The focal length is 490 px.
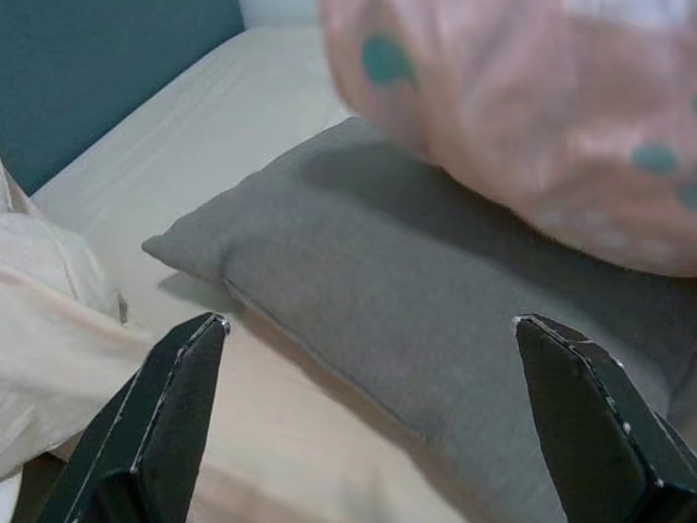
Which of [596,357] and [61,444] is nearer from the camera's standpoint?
[596,357]

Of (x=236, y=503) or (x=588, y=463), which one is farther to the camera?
(x=236, y=503)

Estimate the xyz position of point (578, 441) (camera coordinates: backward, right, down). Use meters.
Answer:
(-0.084, 0.040, 0.031)

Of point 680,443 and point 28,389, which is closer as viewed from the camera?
point 680,443

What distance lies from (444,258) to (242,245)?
0.149 m

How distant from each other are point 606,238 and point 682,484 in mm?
231

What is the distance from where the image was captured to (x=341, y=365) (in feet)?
1.054

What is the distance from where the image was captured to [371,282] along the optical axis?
0.329 m

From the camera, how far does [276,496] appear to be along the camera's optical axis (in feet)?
1.161

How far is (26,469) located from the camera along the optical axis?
335 millimetres

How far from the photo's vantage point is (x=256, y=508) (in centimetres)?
35.1

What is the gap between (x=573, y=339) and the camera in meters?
0.093

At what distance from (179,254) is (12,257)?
0.398ft

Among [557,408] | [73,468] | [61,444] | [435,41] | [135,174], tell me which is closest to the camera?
[73,468]

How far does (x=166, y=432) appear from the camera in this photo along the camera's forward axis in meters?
0.076

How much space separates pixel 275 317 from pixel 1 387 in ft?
0.602

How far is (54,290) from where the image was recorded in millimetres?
355

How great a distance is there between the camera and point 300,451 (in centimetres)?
36.4

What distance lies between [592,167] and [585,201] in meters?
0.023

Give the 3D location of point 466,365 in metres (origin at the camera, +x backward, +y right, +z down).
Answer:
(-0.290, 0.070, 0.062)

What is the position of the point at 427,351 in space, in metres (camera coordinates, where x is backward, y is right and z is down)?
(-0.297, 0.048, 0.055)

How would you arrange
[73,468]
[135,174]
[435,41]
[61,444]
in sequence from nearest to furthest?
[73,468]
[435,41]
[61,444]
[135,174]

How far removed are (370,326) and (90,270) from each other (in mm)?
244
